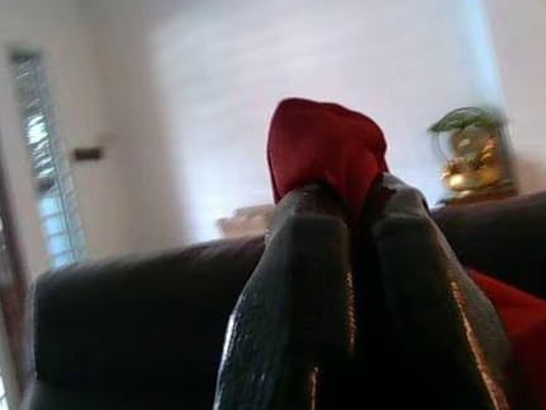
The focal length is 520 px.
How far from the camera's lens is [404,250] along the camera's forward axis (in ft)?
0.214

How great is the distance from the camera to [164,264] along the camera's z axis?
2.976 feet

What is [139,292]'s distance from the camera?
89.9 cm

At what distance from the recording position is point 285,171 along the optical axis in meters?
0.090

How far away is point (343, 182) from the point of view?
0.271 ft

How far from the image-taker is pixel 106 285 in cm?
92.9

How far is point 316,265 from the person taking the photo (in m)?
0.062

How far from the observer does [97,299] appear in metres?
0.929
